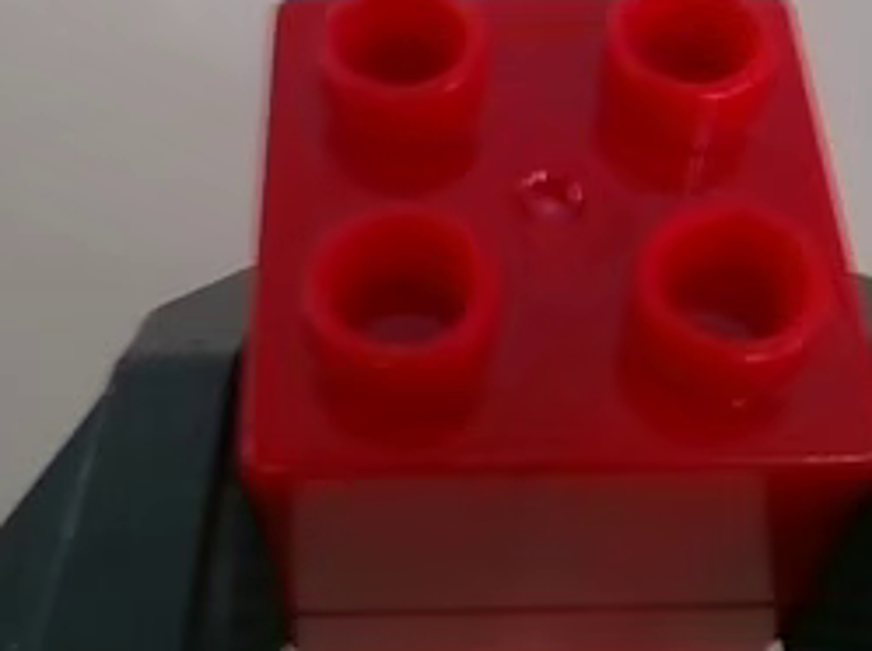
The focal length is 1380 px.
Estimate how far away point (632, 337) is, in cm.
6.9
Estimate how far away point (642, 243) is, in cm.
6.9
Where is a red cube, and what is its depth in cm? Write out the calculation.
Location: (558, 309)
Endpoints: (250, 339), (870, 339)
Size in the image = 870 - 250 = 620 px
Physical size ≈ 3.2 cm
Distance = focal length · physical size / size in the image = 1380 · 3.2 / 620 = 7.1 cm
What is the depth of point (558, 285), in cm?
7.2
